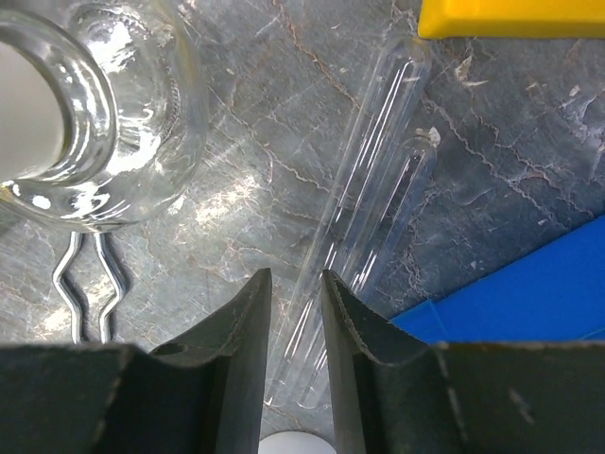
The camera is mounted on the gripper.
Point (x=292, y=194) or point (x=248, y=290), which one's closer? Answer: Point (x=248, y=290), it seems.
I'm wondering how far point (x=250, y=18) is from point (x=500, y=75). Measure in inches. Answer: 3.6 in
Estimate the true distance between point (x=433, y=74) and point (x=292, y=194). Measure in inches. Answer: Around 2.8 in, point to point.
Point (x=271, y=31) is how far from the camera? Measure in inches. Answer: I'd estimate 5.0 in.
Length of the straight line joining point (x=324, y=143) and point (x=271, y=31)? Measure in inches. Answer: Around 1.7 in, point to point.
depth from camera for point (x=250, y=18)
Measure in inches. Answer: That's 5.0 in.
Can you tell how far point (x=324, y=143) is from the camera? Measure in inches. Answer: I'd estimate 5.7 in.
